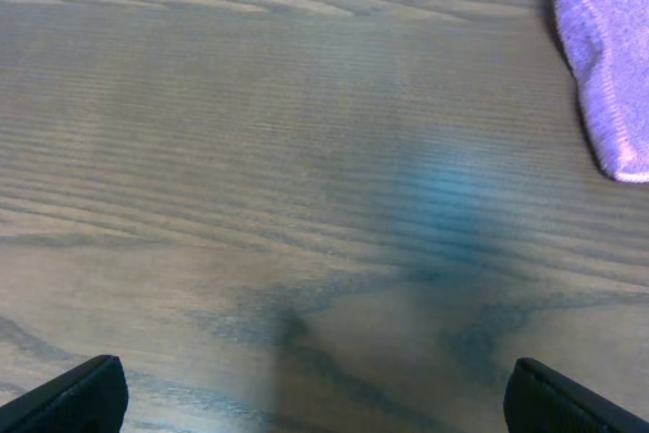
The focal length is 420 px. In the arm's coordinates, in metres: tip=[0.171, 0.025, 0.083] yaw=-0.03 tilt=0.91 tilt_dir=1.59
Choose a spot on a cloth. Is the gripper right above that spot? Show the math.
Cloth: at (639, 42)
Going straight down, the gripper lands at: (321, 404)
Offset right in the picture ≈ 0.183 m
Offset up in the picture ≈ 0.193 m
Picture right, in the arm's axes = (cos(yaw), sin(yaw)) = (cos(-0.03), sin(-0.03)) = (1.000, -0.030)
Picture up, in the arm's axes = (-sin(yaw), cos(yaw)) = (0.030, 1.000)
Move = offset right × picture right + offset up × picture up = 0.183 × (1.000, -0.030) + 0.193 × (0.030, 1.000) = (0.189, 0.188) m
Target = tip + move = (0.171, 0.025) + (0.189, 0.188) = (0.360, 0.213) m
Length of the move = √(0.189² + 0.188²) = 0.267 m
Lined up (within 0.02 m)? 0.267 ≥ 0.02, so no
